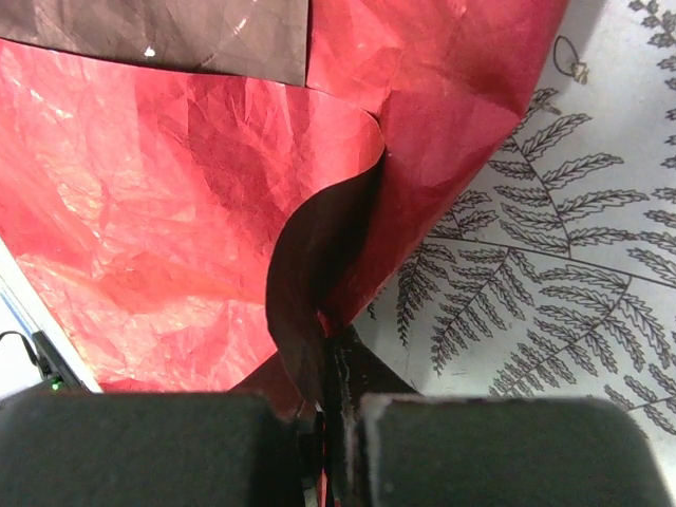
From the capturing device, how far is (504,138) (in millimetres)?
95

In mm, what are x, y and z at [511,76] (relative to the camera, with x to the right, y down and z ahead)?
(34, -35, 90)

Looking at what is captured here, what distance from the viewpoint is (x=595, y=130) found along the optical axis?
0.281 ft

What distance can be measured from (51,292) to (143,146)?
0.337 ft

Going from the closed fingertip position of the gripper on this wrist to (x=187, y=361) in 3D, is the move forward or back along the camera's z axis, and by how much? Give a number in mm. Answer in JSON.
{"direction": "forward", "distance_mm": 39}

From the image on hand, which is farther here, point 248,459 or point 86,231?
point 86,231

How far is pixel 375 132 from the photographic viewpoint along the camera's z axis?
0.362 feet

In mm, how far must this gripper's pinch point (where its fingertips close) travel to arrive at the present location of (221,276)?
42

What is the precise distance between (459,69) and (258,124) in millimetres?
62

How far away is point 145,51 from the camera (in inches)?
5.86

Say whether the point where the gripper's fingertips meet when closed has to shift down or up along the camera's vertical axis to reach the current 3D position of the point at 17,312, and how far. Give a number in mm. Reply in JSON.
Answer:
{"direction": "down", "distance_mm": 61}

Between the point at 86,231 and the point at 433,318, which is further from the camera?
the point at 86,231

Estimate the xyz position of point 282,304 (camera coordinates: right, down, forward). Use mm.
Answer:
(-12, 11, 99)

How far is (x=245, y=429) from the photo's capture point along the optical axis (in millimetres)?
33

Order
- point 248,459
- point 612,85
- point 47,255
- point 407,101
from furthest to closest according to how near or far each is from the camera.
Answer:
point 47,255 → point 407,101 → point 612,85 → point 248,459

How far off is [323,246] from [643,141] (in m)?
0.067

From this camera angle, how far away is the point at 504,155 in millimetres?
99

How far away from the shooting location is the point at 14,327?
2.259ft

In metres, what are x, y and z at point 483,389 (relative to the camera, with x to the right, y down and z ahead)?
(0.039, 0.036, 0.122)

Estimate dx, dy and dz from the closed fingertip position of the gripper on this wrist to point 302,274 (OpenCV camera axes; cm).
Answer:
(-0.5, -1.5, -4.1)

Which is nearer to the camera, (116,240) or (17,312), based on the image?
(116,240)

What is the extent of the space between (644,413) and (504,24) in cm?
8.4

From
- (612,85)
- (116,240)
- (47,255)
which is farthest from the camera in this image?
(47,255)

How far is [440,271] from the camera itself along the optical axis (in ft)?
0.392

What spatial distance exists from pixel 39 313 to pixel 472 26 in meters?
0.571

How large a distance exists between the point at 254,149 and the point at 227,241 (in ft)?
0.113

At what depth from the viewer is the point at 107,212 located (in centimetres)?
18.0
